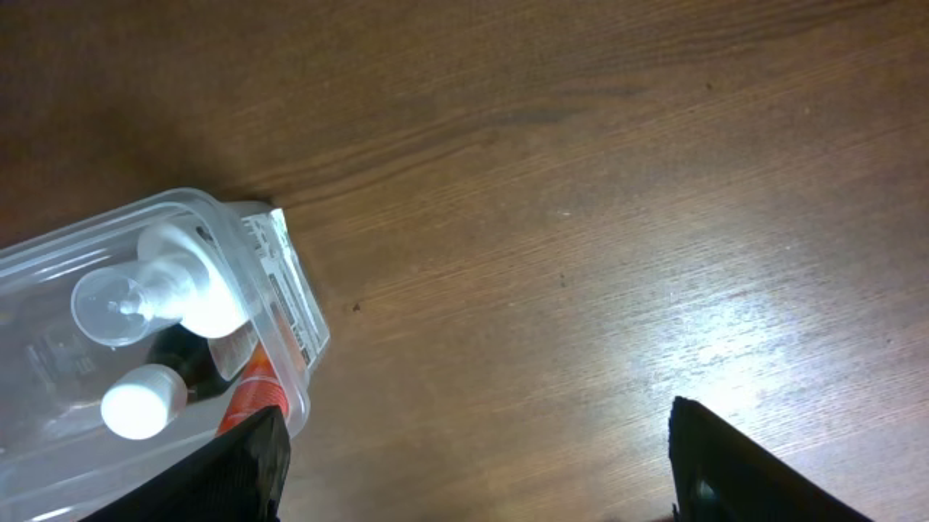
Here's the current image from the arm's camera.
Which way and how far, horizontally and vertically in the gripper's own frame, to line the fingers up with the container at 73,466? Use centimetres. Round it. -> 29 centimetres left, 21 centimetres down
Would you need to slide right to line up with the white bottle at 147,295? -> nope
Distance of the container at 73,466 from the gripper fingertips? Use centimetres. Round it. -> 40 centimetres
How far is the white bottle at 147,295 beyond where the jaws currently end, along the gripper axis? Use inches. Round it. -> 3 inches
